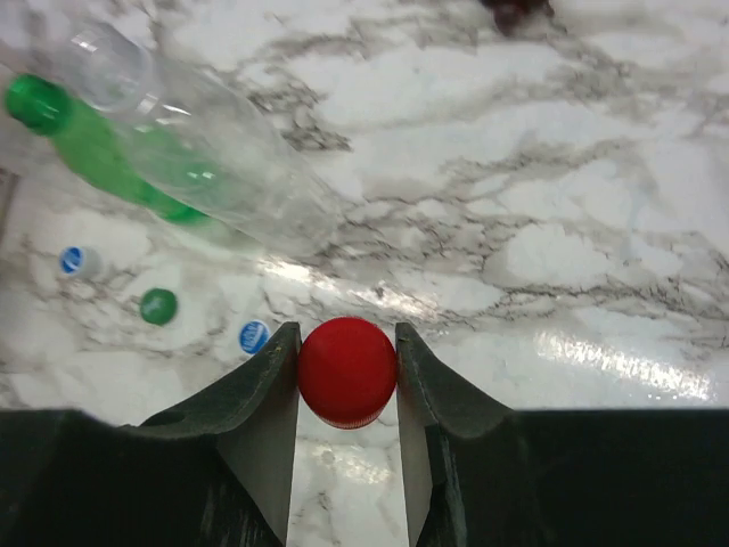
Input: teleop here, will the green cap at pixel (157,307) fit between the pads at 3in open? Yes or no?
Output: Yes.
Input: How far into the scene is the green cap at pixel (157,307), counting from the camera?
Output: Roughly 36cm from the viewpoint.
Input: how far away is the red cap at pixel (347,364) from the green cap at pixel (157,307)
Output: It's about 28cm.
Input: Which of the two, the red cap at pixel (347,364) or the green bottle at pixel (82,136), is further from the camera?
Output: It's the green bottle.
